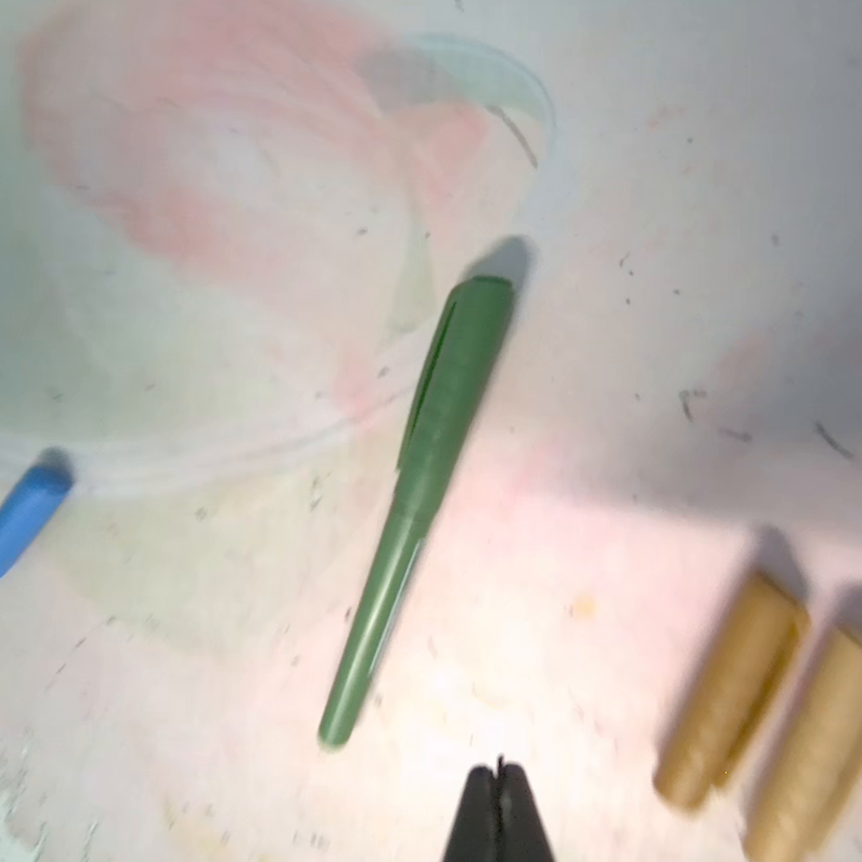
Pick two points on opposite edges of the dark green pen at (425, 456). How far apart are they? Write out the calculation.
Real size ≈ 13.7 cm
Edge pixels: (321, 742), (491, 276)
Size in pixels = sqrt((491 - 321)^2 + (742 - 276)^2) = 496 px
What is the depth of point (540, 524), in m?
0.143
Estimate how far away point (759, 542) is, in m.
0.127
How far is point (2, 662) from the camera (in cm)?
23.2
